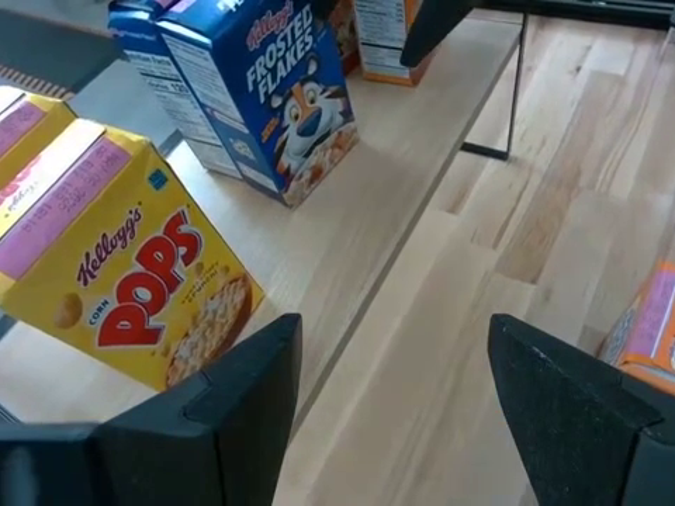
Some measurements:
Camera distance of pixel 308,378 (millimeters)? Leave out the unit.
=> 231
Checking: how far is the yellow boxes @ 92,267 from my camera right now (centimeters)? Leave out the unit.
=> 16.6
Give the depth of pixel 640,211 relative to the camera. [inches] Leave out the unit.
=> 15.6
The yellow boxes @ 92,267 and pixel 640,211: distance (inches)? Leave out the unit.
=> 17.0
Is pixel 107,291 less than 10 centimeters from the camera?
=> no
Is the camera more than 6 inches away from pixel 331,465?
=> yes
